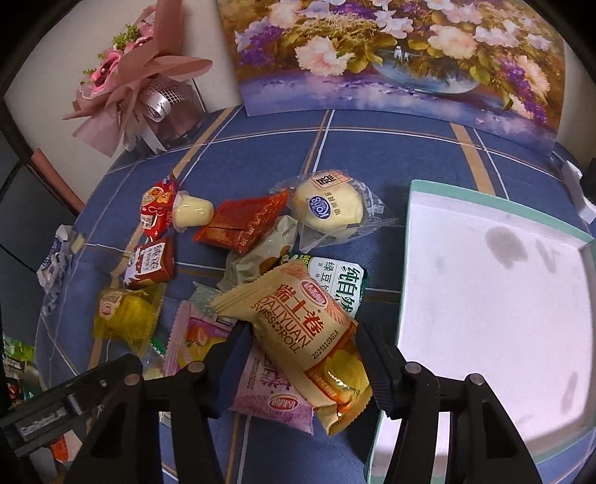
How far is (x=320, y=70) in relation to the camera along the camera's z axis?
10.29 inches

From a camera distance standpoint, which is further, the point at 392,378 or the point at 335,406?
the point at 335,406

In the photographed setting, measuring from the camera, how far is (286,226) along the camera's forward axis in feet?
0.543

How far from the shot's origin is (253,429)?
135 millimetres

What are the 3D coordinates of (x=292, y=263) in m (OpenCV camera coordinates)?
(-0.005, 0.001, 0.139)

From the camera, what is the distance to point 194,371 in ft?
0.226

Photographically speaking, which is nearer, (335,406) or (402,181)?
(335,406)

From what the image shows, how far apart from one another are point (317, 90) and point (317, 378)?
15.02 inches

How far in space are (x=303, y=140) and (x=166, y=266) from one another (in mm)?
231

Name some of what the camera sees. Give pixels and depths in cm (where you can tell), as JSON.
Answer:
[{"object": "floral painting", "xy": [391, 56]}, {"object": "blue checked tablecloth", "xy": [373, 149], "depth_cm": 24.7}, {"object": "pink wrapped bouquet", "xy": [138, 86]}, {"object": "pink packet", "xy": [268, 395], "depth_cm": 11.3}, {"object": "tan Swiss roll packet", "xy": [309, 335], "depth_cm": 11.0}]

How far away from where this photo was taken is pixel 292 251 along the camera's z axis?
173 millimetres

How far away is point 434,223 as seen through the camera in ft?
0.592

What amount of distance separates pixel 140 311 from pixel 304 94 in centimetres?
37.6

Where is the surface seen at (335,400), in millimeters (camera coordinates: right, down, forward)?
(18, 74, 105)

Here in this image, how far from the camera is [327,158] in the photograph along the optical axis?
0.252 metres

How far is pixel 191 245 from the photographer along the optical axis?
23.0 cm

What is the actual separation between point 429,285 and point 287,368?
124 millimetres

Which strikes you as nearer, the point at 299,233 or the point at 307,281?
the point at 307,281
